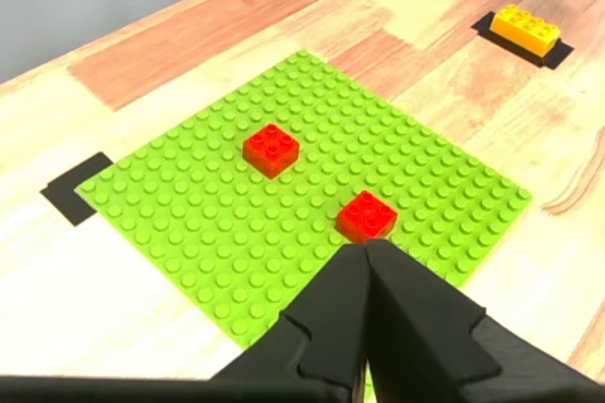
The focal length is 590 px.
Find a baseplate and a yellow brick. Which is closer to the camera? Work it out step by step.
Baseplate: pixel (241, 237), depth: about 41.8 cm
Yellow brick: pixel (514, 24), depth: about 61.0 cm
Depths: 41.8 < 61.0
Closer to the camera: baseplate
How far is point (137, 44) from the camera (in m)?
0.56
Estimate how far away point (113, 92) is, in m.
0.51
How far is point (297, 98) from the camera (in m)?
0.53
